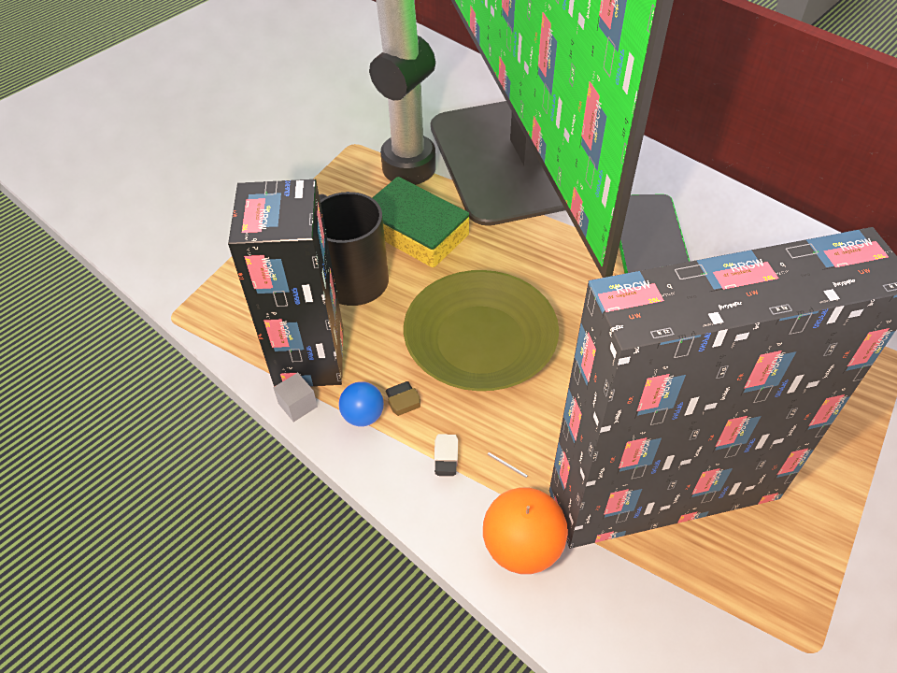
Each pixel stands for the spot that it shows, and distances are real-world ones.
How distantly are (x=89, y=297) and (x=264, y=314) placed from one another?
116.0 centimetres

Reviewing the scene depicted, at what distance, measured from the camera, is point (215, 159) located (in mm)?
1020

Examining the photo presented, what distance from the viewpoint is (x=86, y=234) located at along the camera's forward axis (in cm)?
93.8

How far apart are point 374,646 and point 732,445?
82.0 centimetres

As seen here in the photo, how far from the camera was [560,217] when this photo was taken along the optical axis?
0.946 m

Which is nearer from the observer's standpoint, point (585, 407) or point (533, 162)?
point (585, 407)

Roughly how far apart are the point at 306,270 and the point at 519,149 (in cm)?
42.5

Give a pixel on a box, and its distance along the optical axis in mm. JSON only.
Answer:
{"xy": [715, 379], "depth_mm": 518}

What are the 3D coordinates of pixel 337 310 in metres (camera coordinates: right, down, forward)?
(-0.111, -0.026, 0.797)

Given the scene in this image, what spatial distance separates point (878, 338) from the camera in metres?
0.527

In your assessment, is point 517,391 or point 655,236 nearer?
point 517,391

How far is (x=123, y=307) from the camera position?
66.01 inches

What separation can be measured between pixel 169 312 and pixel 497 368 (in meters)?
0.362

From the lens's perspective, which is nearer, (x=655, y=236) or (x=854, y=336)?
(x=854, y=336)

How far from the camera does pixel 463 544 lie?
0.692 m

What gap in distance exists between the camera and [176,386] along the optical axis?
1.548 m

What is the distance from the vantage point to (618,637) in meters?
0.641

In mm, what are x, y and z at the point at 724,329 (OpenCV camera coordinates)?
(165, -4, 474)
